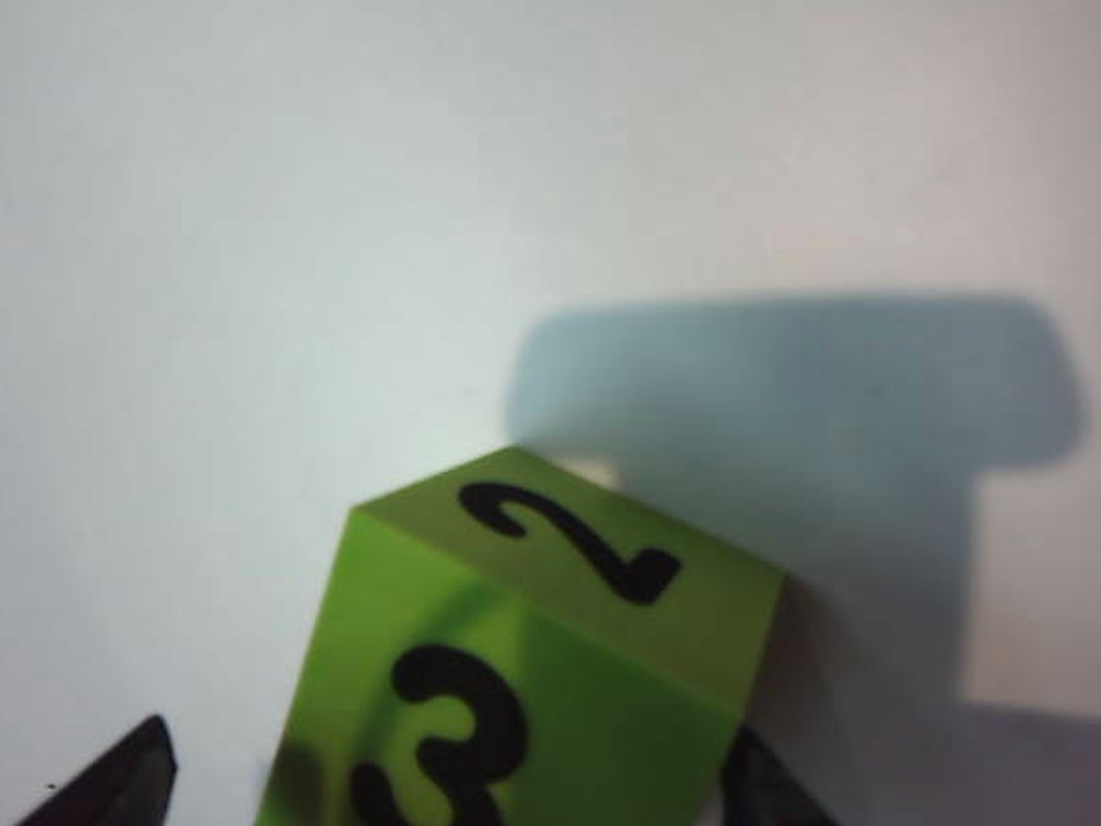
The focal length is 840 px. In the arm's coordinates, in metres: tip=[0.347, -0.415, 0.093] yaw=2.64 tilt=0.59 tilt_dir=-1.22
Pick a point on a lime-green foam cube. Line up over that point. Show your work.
Lime-green foam cube: pixel (519, 682)
Where the gripper would land: (442, 751)
Gap right in the image ≈ 0.009 m
Gap up in the image ≈ 0.011 m
Image right, in the arm's axes = (cos(yaw), sin(yaw)) = (cos(2.64), sin(2.64)) = (-0.877, 0.481)
Image up, in the arm's axes = (-sin(yaw), cos(yaw)) = (-0.481, -0.877)
Move = gap right × image right + gap up × image up = 0.009 × (-0.877, 0.481) + 0.011 × (-0.481, -0.877) = (-0.013, -0.005) m
Target = tip + move = (0.347, -0.415) + (-0.013, -0.005) = (0.334, -0.420) m
Distance to move = √((-0.013)² + (-0.005)²) = 0.014 m
Lined up before the move (within 0.02 m)? 0.014 < 0.02, so yes
